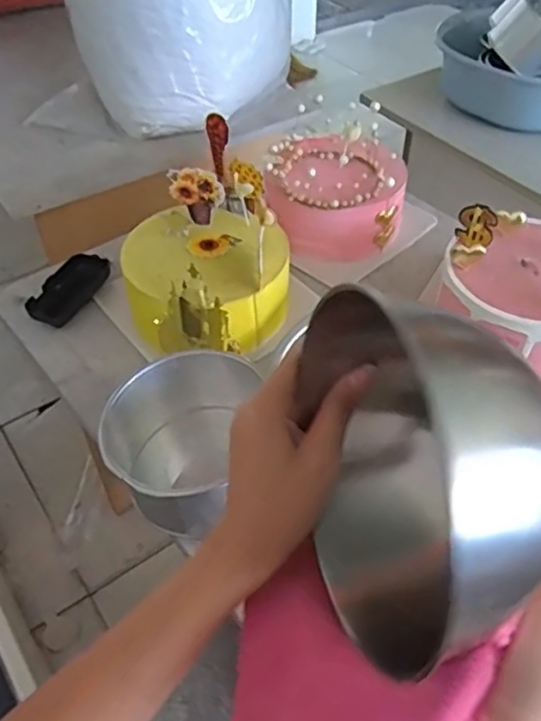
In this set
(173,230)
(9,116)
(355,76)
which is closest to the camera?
(173,230)

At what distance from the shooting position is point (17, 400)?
1264mm

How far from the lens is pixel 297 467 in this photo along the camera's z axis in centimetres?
31.9

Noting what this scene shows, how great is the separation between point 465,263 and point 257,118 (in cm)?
57.8

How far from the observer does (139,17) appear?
908 mm

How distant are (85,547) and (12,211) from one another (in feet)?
1.770

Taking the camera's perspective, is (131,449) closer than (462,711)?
No

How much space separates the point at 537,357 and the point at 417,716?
439mm

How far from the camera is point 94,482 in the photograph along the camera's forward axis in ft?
3.649

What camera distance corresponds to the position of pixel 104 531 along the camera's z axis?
108.4 centimetres

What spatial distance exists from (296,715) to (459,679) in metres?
0.079

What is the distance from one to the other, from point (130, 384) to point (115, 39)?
633mm

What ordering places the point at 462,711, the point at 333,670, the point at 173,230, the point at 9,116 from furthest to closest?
the point at 9,116 → the point at 173,230 → the point at 333,670 → the point at 462,711

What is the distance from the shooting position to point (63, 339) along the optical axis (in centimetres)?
71.2

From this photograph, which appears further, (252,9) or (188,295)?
(252,9)

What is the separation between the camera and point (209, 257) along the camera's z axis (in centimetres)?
67.8

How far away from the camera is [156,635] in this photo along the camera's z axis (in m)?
0.327

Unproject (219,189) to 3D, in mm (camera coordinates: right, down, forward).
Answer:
(-55, -184, 679)

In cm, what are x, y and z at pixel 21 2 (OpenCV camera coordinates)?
(-52.6, -76.0, 134.8)

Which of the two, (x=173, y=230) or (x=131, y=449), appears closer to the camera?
(x=131, y=449)

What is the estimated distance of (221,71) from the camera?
3.222 ft

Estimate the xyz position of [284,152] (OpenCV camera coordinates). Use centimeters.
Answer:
(1.8, -25.8, 77.8)

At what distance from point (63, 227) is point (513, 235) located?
0.642m
